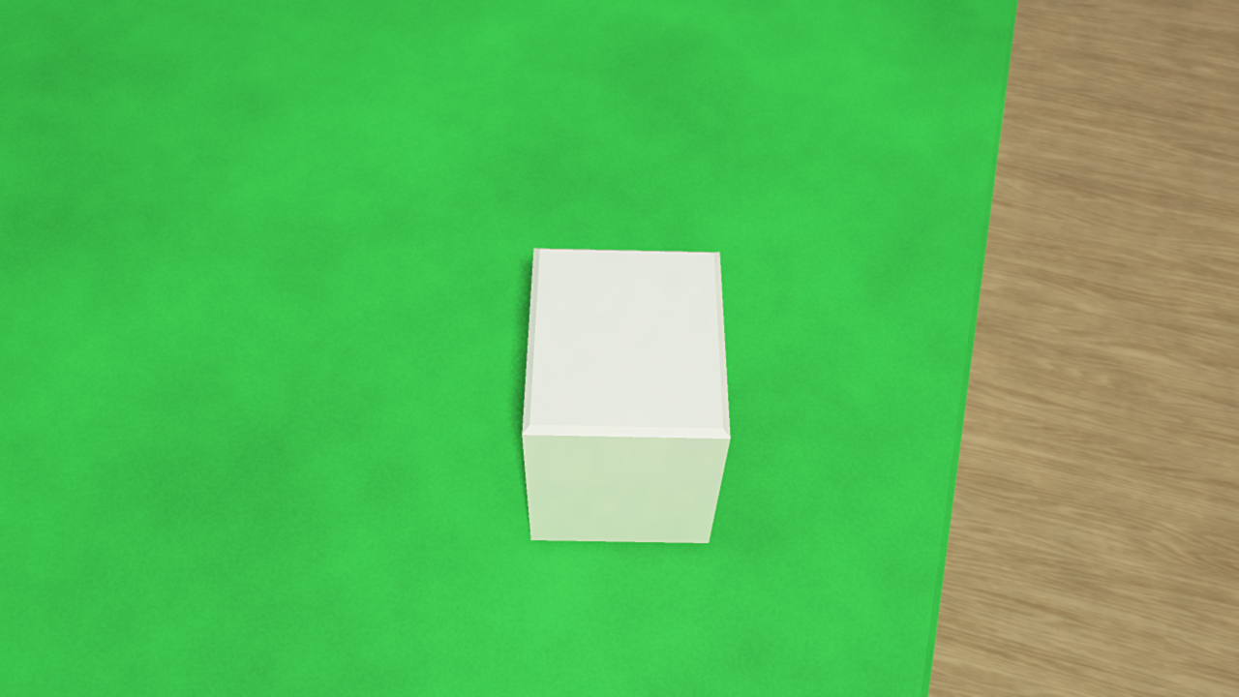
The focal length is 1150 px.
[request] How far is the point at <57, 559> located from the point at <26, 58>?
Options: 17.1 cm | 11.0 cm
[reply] 17.1 cm
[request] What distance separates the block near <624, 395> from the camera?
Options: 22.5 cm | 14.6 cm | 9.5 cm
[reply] 22.5 cm
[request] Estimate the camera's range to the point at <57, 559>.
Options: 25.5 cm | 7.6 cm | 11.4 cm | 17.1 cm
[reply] 25.5 cm
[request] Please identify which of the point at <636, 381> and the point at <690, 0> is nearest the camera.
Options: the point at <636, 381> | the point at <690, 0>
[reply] the point at <636, 381>
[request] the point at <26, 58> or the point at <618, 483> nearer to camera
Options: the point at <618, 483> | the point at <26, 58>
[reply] the point at <618, 483>
